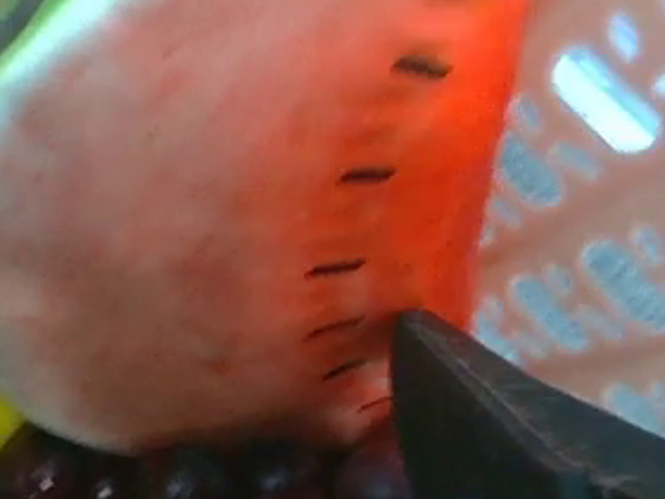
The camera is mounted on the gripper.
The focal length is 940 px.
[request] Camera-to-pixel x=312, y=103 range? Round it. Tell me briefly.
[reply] 10cm or so.
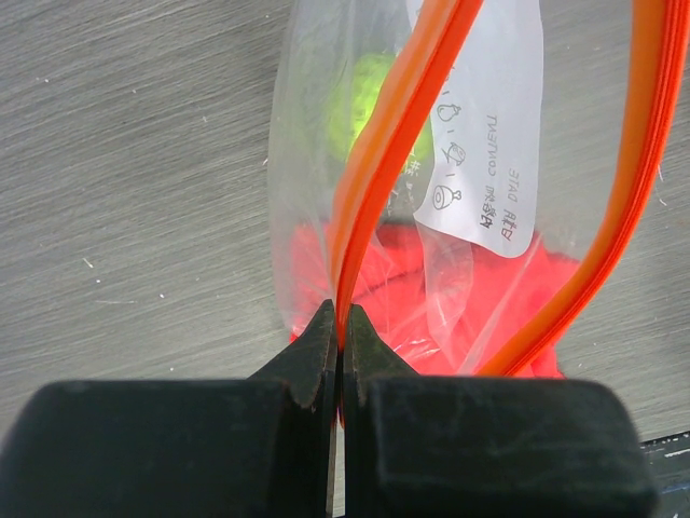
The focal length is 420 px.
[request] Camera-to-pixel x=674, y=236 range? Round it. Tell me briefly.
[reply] 35cm or so.
